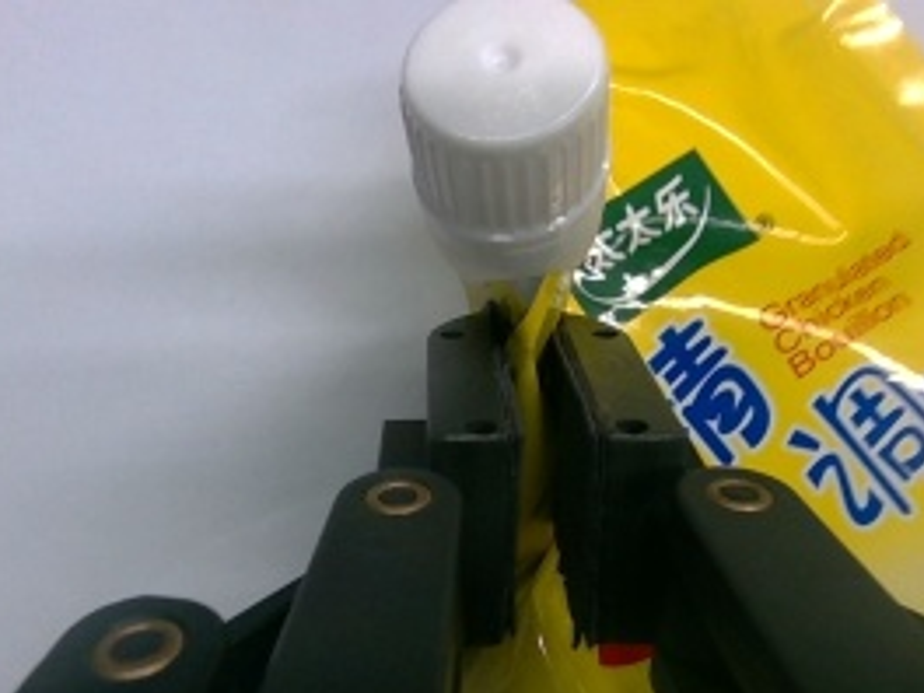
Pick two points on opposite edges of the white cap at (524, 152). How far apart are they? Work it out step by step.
Real size ≈ 2.3 cm
Edge pixels: (411, 152), (607, 152)
Apparent size = 607 − 411 = 196 px
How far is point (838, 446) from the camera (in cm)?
11.5
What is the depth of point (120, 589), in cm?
10.0
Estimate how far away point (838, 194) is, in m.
0.130
